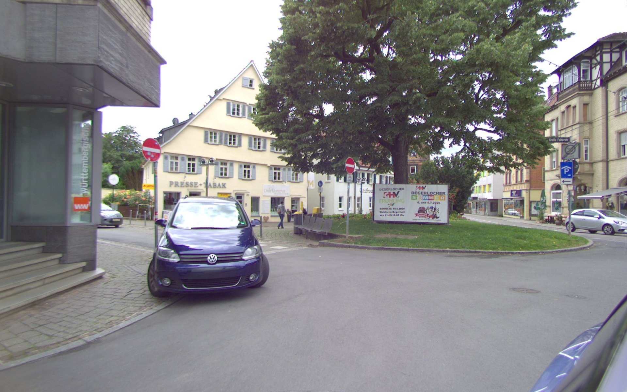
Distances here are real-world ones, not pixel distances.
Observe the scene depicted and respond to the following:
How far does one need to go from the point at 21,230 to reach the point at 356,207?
3057 cm

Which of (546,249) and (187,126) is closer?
(546,249)

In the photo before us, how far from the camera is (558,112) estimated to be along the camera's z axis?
3400 centimetres

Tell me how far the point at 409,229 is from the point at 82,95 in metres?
11.4

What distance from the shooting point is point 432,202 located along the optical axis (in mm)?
15373

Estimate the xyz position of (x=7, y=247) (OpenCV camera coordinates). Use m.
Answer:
(-4.74, 0.83, 5.09)

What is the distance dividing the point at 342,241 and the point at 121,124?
4752cm

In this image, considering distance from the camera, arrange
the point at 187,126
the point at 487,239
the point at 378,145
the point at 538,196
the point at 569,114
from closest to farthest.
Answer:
1. the point at 487,239
2. the point at 378,145
3. the point at 187,126
4. the point at 569,114
5. the point at 538,196

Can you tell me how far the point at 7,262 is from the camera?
4.84 m

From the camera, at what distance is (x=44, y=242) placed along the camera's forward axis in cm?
579

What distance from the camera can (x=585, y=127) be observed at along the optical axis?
27.6 metres

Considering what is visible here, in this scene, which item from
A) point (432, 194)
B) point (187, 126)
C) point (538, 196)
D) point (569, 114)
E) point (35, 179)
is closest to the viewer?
point (35, 179)

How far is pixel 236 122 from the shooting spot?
26912mm

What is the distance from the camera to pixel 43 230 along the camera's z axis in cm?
584

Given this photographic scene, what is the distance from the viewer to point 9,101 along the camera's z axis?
581 cm

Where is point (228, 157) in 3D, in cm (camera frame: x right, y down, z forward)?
(-674, -280, 2688)

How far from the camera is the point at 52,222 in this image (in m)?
5.83

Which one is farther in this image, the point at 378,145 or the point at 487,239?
the point at 378,145

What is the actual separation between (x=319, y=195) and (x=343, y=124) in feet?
67.4

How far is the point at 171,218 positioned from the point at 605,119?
33.9m

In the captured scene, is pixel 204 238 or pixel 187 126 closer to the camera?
pixel 204 238

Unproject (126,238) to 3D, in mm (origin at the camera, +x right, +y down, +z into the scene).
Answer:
(-7096, 1747, 12587)

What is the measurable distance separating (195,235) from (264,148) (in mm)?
23675
